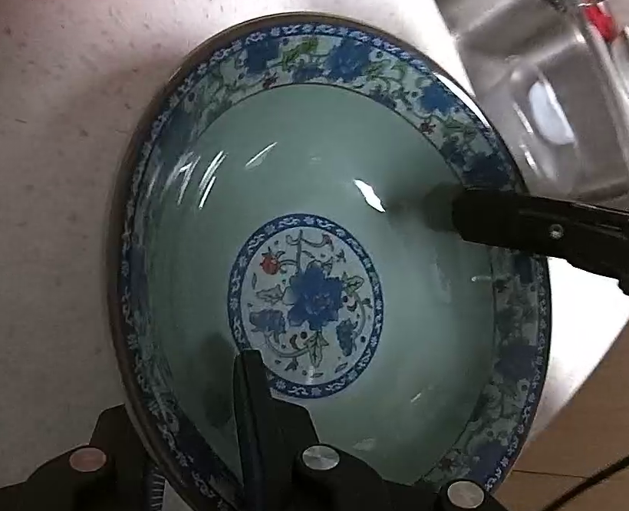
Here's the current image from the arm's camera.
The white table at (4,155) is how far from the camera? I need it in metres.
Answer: Depth: 0.141 m.
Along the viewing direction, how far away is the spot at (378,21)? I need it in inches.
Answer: Approximately 11.7 in.
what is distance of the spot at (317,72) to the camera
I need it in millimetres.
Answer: Around 155 mm.
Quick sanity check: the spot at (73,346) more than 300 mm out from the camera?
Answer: No
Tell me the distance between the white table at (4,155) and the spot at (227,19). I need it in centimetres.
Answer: About 13.4 cm.
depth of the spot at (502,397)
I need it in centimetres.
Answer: It's roughly 16.9 cm from the lens.
